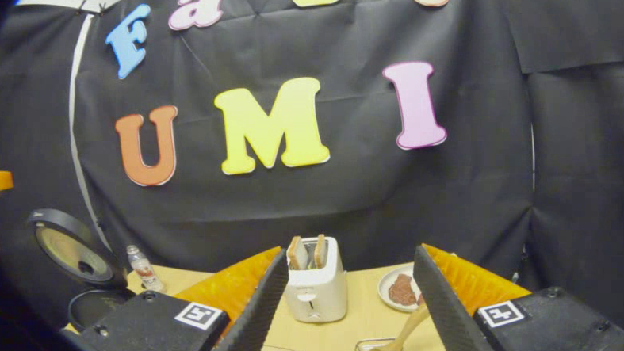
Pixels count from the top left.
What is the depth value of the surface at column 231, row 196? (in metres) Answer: 0.815 metres
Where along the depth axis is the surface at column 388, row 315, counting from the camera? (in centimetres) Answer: 47.9 centimetres
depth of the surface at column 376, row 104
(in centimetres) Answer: 75.3 centimetres
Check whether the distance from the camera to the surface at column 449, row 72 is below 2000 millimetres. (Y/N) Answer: Y
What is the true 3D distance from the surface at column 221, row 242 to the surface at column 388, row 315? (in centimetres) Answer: 60.2 centimetres
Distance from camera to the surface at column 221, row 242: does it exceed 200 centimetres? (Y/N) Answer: N
